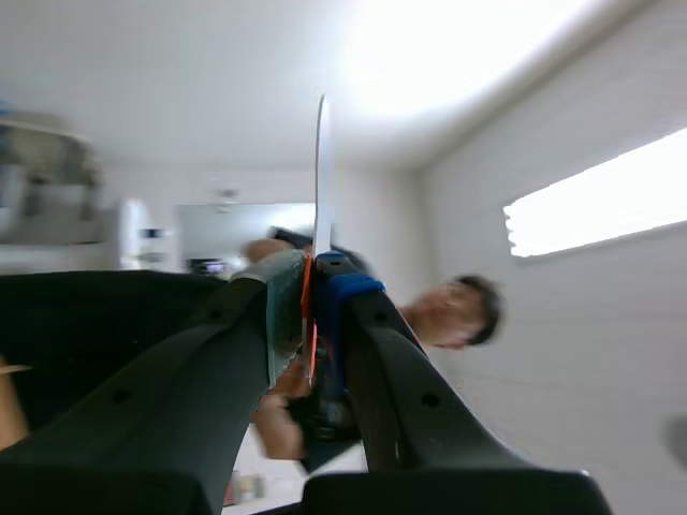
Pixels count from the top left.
Question: Looking at this photo, what's the depth of the point at (458, 255)?
A: 4.6ft
B: 2.6ft
C: 14.8ft
D: 8.3ft
Answer: D

Question: Depth-wise, the point at (339, 262) or the point at (629, 471): which comes first?
A: the point at (629, 471)
B: the point at (339, 262)
Answer: B

Question: I'd like to know the distance between the point at (637, 143) and the point at (458, 255).
A: 5.6ft
B: 3.9ft
Answer: B

Question: am i right that the point at (412, 383) is further from camera than the point at (240, 72)
A: Yes
B: No
Answer: B

Question: What distance is the point at (172, 81) from the camera at?
A: 10.2ft
B: 21.1ft
C: 4.9ft
D: 43.9ft
Answer: C

Question: Could you estimate how far the point at (637, 143) is from the camera?
A: 2.9ft
B: 4.9ft
Answer: B

